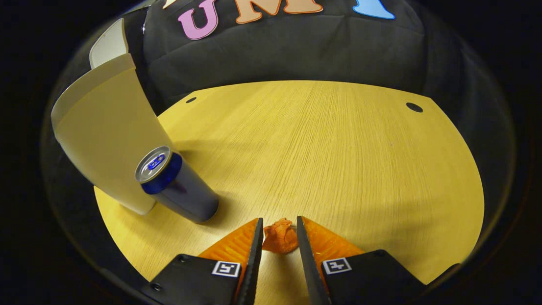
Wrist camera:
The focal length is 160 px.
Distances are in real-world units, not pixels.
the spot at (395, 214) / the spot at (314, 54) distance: 59.1 centimetres
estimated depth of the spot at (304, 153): 22.1 centimetres
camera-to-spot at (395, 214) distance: 12.2 centimetres
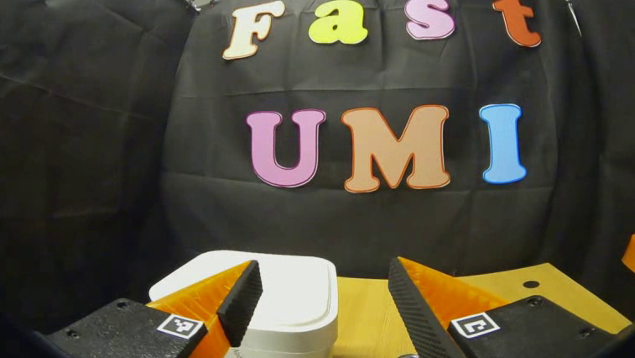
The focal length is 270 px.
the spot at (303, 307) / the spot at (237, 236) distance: 76.0 centimetres
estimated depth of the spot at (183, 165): 101.4 centimetres
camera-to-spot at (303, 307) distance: 27.2 centimetres
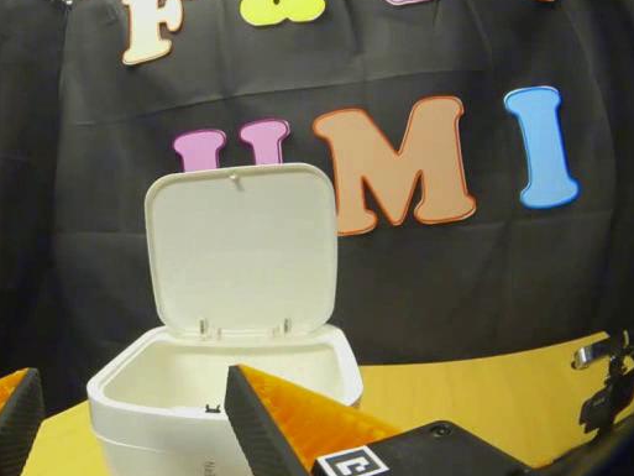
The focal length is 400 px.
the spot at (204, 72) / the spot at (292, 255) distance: 73.6 centimetres
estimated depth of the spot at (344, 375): 31.7 centimetres
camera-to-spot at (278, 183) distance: 37.4 centimetres
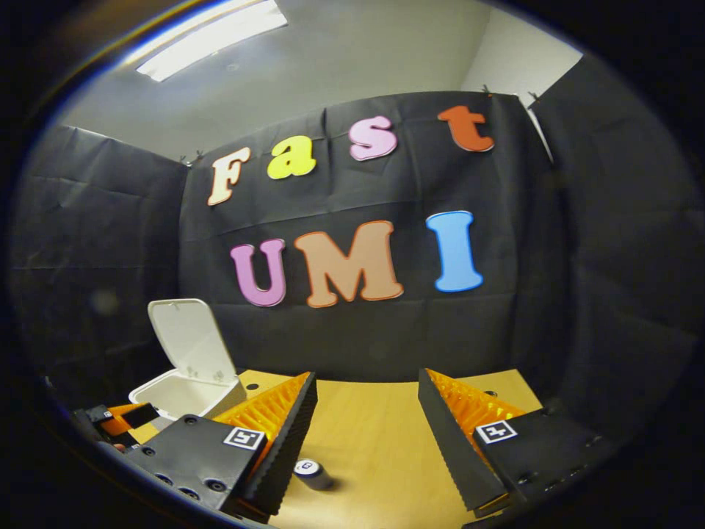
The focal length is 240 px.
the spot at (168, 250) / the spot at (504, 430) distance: 152.2 centimetres
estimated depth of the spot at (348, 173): 85.3 centimetres
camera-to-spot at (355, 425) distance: 48.5 centimetres
